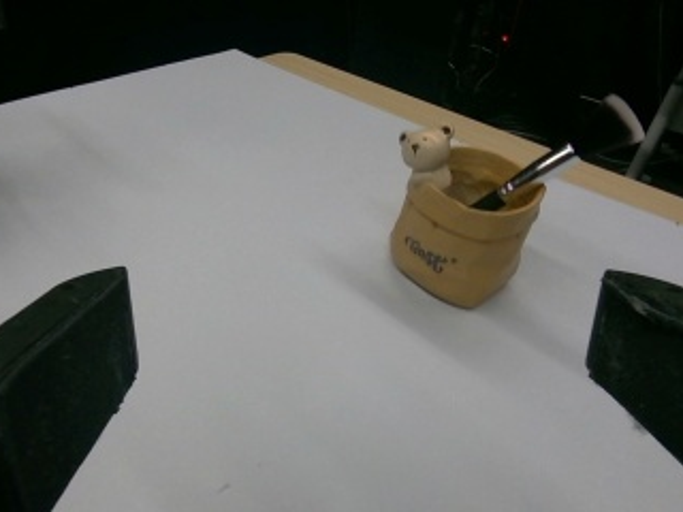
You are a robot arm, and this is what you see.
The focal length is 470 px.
Please estimate how far pixel 363,146 lies from pixel 299,412.
(A) 17 cm
(B) 30 cm
(C) 9 cm
B
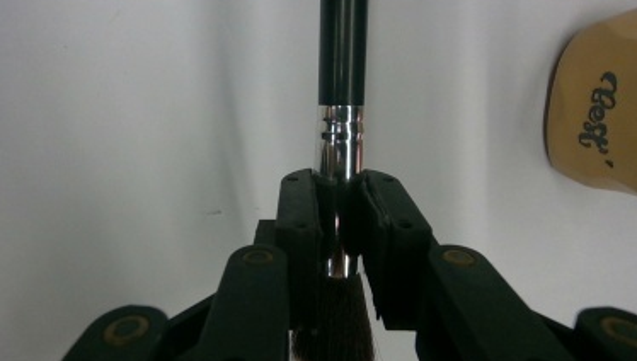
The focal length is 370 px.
Please estimate how far pixel 608,109 lies from pixel 634,28.
(A) 12 cm
(B) 23 cm
(C) 3 cm
(D) 7 cm
C
